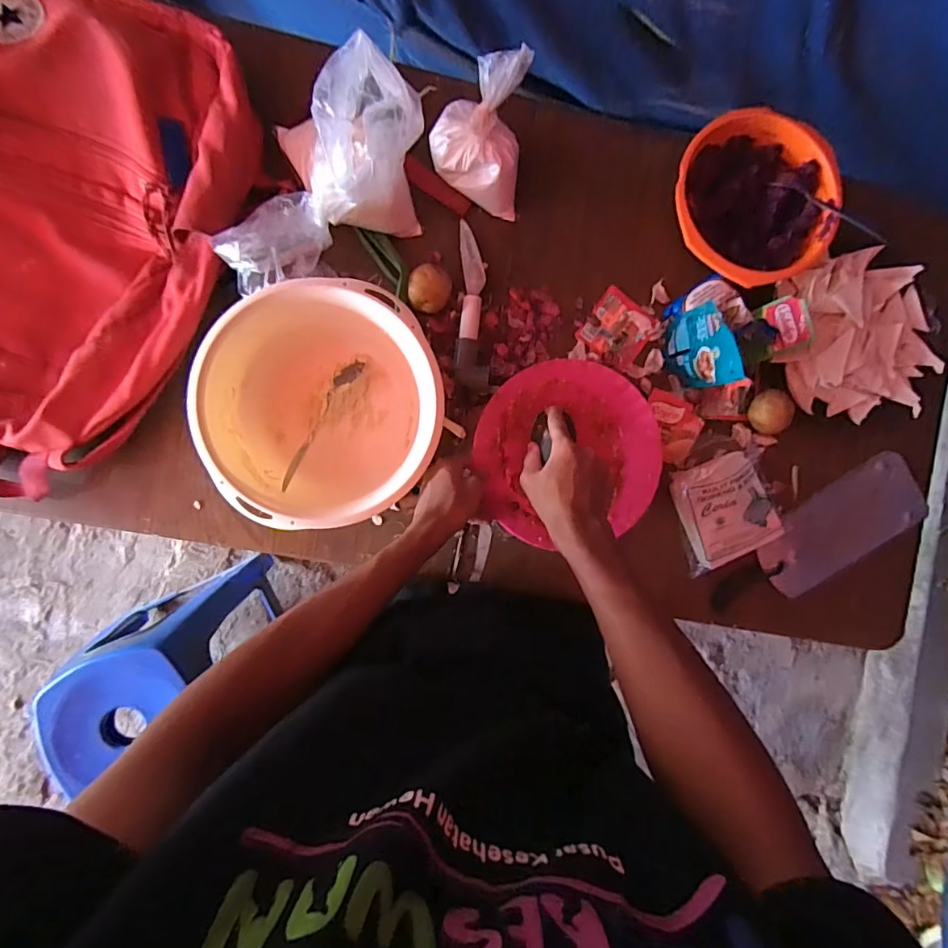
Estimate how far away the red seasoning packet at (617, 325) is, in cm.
63.6
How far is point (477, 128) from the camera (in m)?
0.508
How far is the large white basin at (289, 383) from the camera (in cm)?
56.0
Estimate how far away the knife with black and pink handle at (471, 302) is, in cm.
59.9
